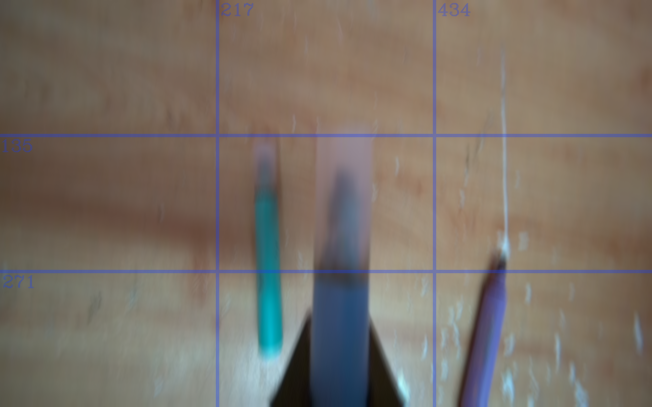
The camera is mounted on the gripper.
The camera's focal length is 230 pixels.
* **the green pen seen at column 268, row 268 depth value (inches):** 5.8
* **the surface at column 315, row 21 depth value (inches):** 7.1
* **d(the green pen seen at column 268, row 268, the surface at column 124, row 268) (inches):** 3.5
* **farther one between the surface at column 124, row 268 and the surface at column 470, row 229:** surface at column 470, row 229
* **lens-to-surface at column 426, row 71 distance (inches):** 7.8
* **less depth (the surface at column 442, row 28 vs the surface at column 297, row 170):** surface at column 297, row 170
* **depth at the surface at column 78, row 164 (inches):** 5.6
